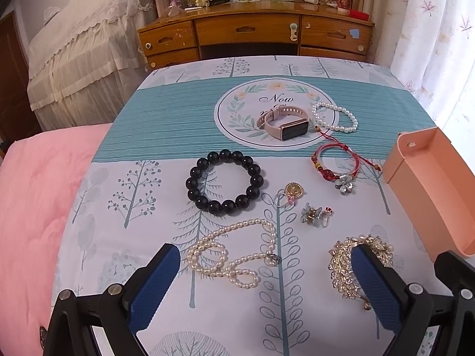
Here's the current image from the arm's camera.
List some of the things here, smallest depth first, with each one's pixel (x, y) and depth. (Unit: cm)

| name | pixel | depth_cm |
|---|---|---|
| gold brooch | [342, 276] | 17.1 |
| pearl necklace | [231, 272] | 18.3 |
| black bead bracelet | [242, 202] | 21.5 |
| red string bracelet | [328, 175] | 23.5 |
| pink smartwatch | [285, 132] | 26.8 |
| wooden desk | [262, 27] | 76.2 |

